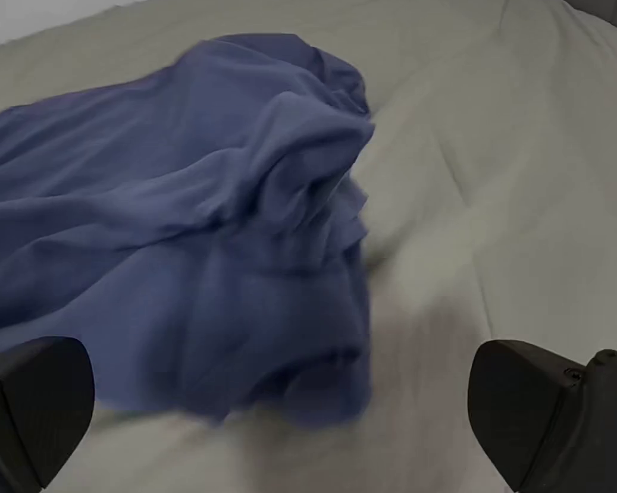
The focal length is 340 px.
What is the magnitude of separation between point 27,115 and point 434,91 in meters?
0.47

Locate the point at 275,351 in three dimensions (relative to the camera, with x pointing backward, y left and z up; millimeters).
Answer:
(-143, 14, -46)

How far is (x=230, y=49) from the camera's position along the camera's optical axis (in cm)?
24.0

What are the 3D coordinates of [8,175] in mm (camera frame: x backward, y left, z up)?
(-237, 293, 55)

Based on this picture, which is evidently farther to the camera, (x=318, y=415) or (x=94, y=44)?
(x=94, y=44)

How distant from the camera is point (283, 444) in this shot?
0.14 meters

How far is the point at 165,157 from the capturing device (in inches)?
9.48

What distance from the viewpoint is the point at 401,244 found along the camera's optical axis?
0.20 meters

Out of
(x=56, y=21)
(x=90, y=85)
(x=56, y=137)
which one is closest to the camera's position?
(x=56, y=137)

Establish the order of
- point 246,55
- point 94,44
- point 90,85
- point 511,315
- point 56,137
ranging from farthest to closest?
point 94,44 → point 90,85 → point 56,137 → point 246,55 → point 511,315

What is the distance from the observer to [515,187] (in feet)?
0.72

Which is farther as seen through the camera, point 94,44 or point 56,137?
point 94,44

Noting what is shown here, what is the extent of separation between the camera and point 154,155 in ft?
0.80

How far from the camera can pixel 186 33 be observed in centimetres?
42.8

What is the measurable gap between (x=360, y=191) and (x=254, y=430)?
0.15 meters

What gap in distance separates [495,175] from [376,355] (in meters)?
0.16

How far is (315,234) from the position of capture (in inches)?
6.63

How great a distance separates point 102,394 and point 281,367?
0.09 meters

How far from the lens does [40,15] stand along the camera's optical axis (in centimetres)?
68.2

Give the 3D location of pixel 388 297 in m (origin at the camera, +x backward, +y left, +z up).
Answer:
(-0.183, -0.044, -0.028)

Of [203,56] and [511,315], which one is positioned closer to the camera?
[511,315]

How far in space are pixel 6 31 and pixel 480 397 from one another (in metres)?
1.49

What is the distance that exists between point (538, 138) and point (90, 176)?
387 mm
